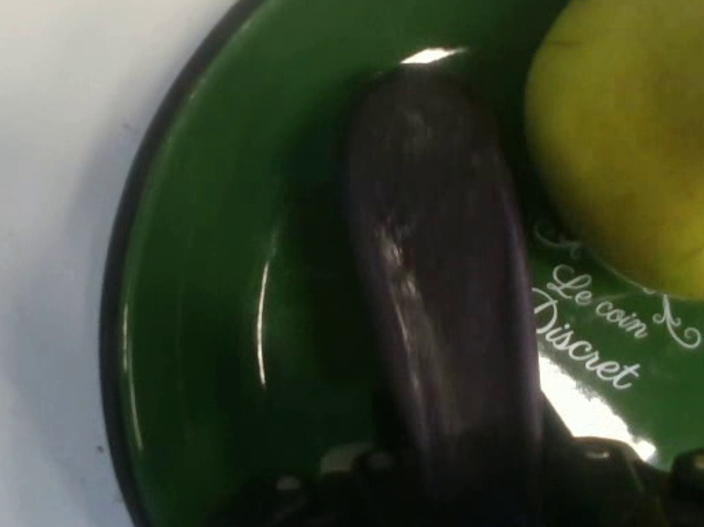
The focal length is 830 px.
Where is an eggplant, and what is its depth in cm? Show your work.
Location: (445, 306)
Opposite edges: (377, 332), (530, 300)
Size in the image = √((530 − 377)² + (332 − 300)²) = 156 px
Real size ≈ 3.0 cm
Distance from the camera = focal length × real size / size in the image = 830 × 3.0 / 156 = 16.0 cm
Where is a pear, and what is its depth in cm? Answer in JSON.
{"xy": [650, 112], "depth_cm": 16.2}
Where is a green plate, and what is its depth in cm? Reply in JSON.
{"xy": [210, 306], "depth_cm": 20.1}
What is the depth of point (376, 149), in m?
0.158
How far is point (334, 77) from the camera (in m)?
0.201
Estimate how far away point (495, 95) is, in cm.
20.6
